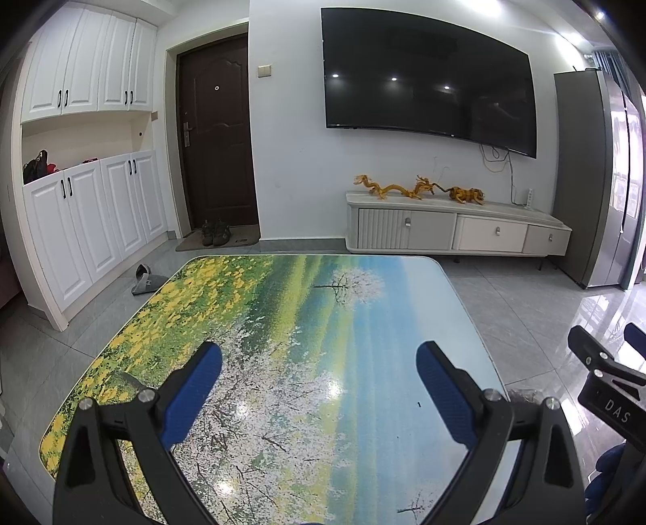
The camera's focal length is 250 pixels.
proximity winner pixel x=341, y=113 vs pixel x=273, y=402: Pixel x=273, y=402.
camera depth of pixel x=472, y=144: 1.3 m.
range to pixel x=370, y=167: 1.4 m.
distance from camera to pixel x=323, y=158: 1.4 m.
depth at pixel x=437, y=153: 1.3 m.
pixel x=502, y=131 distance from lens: 1.1 m.
